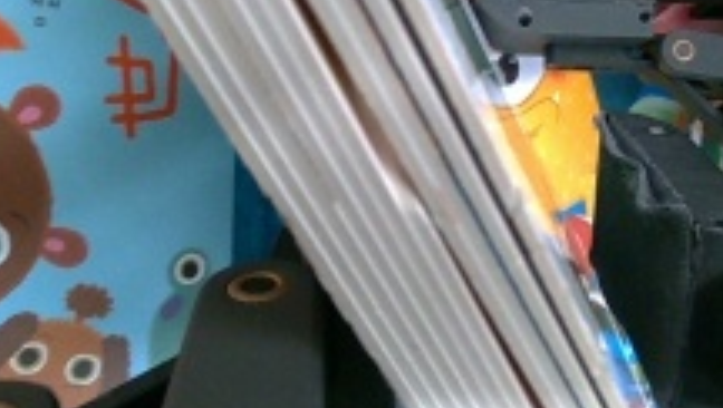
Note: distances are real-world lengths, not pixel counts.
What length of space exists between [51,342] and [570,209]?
0.454ft

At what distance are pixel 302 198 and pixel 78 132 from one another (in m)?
0.087

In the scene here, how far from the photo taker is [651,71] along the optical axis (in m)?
0.164

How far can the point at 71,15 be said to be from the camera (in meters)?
0.134

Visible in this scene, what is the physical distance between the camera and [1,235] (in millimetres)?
133

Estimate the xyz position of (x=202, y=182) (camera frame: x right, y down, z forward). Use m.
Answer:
(-0.032, -0.005, 0.153)

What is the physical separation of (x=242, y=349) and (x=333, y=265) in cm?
1.1

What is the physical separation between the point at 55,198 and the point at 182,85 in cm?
3.2

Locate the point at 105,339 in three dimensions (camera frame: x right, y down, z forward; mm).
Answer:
(-48, 26, 146)

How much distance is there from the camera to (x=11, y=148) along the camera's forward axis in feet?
0.432

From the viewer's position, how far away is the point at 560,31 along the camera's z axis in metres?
0.158

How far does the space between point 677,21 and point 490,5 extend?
0.058 meters

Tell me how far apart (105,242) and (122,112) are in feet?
0.082

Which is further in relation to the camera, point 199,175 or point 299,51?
point 199,175

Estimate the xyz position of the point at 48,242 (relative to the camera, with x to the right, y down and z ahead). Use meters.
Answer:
(-0.056, 0.007, 0.137)

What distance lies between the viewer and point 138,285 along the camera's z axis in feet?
0.485

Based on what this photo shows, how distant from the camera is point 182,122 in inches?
5.84

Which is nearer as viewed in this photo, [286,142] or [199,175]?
[286,142]

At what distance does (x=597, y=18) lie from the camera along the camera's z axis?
157 mm

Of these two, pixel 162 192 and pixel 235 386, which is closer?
pixel 235 386

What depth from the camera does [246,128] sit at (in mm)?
63
